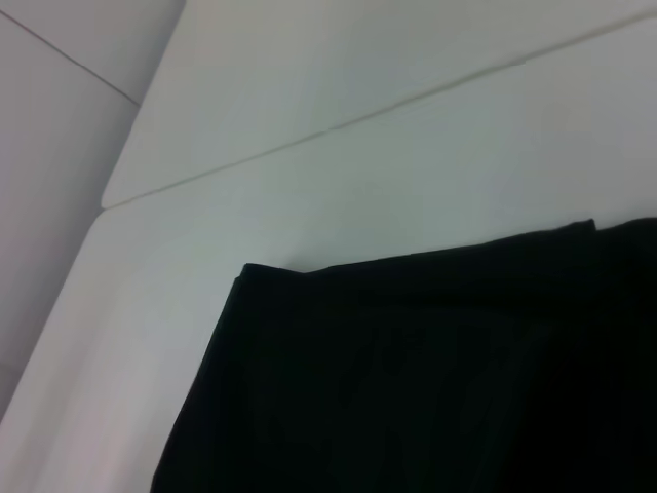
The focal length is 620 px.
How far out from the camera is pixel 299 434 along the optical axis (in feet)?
1.107

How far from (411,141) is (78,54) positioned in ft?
2.031

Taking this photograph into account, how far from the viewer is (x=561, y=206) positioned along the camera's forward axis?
0.982 ft

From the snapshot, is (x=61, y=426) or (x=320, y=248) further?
(x=61, y=426)

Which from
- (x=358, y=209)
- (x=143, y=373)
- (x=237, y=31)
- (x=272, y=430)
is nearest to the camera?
(x=272, y=430)

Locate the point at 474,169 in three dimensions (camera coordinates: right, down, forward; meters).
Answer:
(0.079, -0.044, 0.352)

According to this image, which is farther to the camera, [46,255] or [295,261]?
[46,255]

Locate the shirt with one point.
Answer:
(432,380)

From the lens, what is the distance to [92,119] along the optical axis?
2.810 ft

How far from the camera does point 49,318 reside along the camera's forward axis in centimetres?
73.3

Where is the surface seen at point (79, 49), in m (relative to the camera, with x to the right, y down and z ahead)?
(-0.343, -0.267, 0.843)

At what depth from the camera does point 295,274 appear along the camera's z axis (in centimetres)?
40.1

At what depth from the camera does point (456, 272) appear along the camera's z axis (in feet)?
1.014

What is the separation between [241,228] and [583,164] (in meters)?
0.285

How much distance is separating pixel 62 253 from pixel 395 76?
56.8cm

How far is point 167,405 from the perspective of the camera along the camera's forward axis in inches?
18.29

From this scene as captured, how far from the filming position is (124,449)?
478mm

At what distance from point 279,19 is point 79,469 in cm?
46.7
